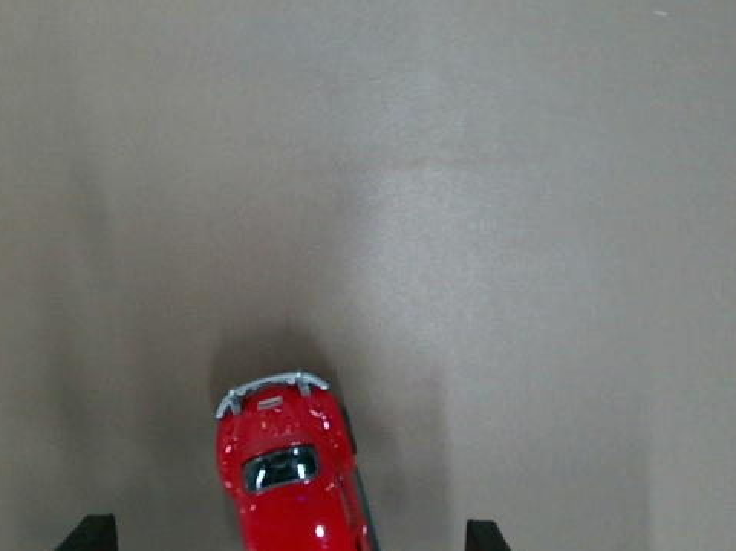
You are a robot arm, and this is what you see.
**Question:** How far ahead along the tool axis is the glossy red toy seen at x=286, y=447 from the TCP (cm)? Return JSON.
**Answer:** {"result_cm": 1.6}

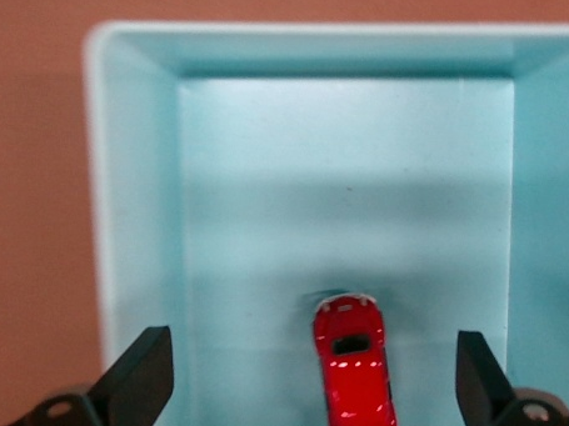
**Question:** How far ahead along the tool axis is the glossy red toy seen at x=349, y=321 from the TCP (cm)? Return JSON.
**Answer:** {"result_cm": 13.1}

